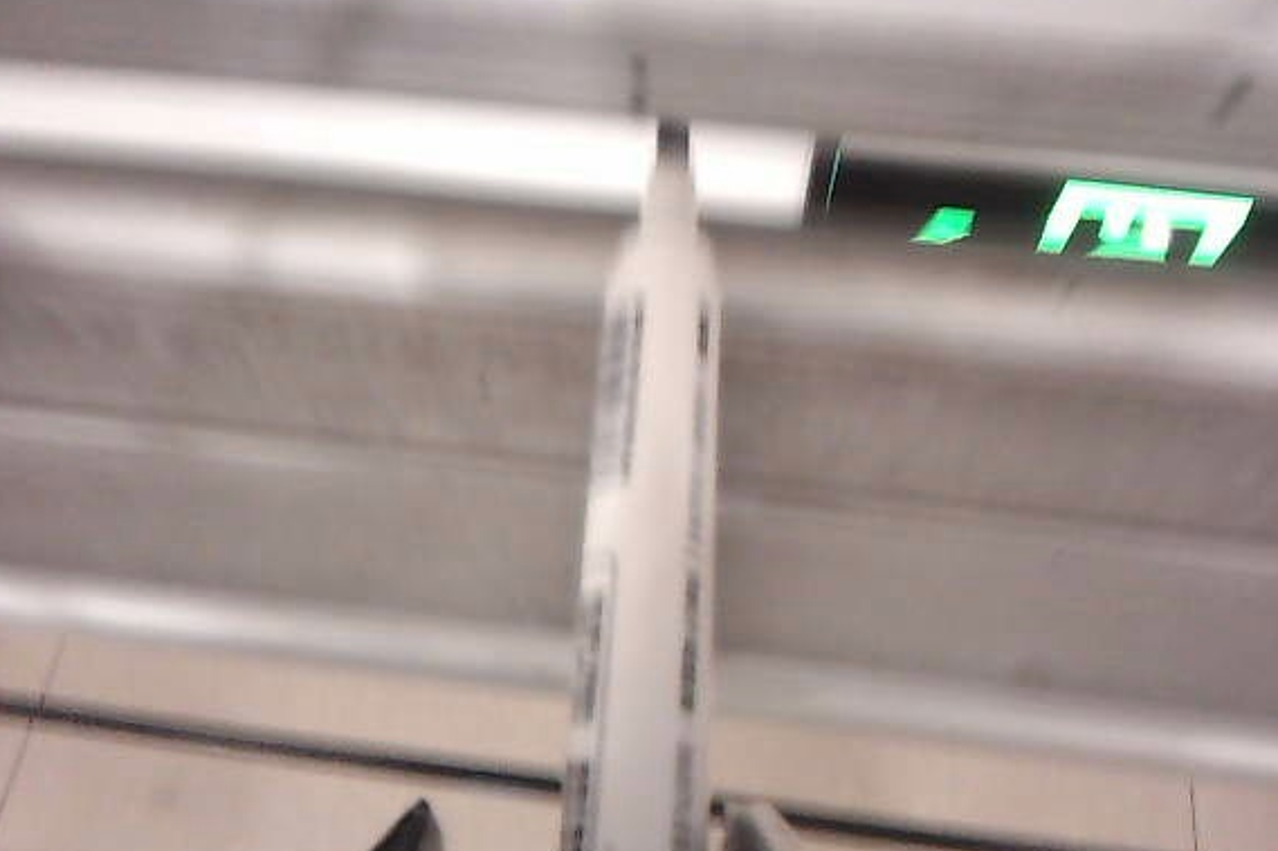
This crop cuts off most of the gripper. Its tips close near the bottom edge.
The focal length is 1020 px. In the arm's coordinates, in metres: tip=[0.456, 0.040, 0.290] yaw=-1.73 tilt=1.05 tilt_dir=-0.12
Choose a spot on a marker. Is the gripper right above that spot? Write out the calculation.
Marker: at (645, 573)
Where the gripper would land: (573, 830)
Gap right in the picture: about 0.006 m
Gap up in the picture: about 0.025 m
Picture right, in the arm's axes = (cos(yaw), sin(yaw)) = (cos(-1.73), sin(-1.73)) = (-0.159, -0.987)
Picture up, in the arm's axes = (-sin(yaw), cos(yaw)) = (0.987, -0.159)
Move = gap right * picture right + gap up * picture up = 0.006 * (-0.159, -0.987) + 0.025 * (0.987, -0.159) = (0.024, -0.010) m
Goal = tip + move = (0.456, 0.040) + (0.024, -0.010) = (0.480, 0.030) m
Length of the move = sqrt(0.024^2 + (-0.010)^2) = 0.026 m
Lined up (within 0.02 m)? 0.026 >= 0.02, so no
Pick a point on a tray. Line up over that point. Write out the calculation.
Tray: at (275, 120)
Where the gripper would land: (573, 830)
Gap right in the picture: about -0.048 m
Gap up in the picture: about 0.093 m
Picture right, in the arm's axes = (cos(yaw), sin(yaw)) = (cos(-1.73), sin(-1.73)) = (-0.159, -0.987)
Picture up, in the arm's axes = (-sin(yaw), cos(yaw)) = (0.987, -0.159)
Move = gap right * picture right + gap up * picture up = -0.048 * (-0.159, -0.987) + 0.093 * (0.987, -0.159) = (0.099, 0.033) m
Goal = tip + move = (0.456, 0.040) + (0.099, 0.033) = (0.555, 0.073) m
Length of the move = sqrt(0.099^2 + 0.033^2) = 0.104 m
Lined up before the move (within 0.02 m)? 0.104 >= 0.02, so no
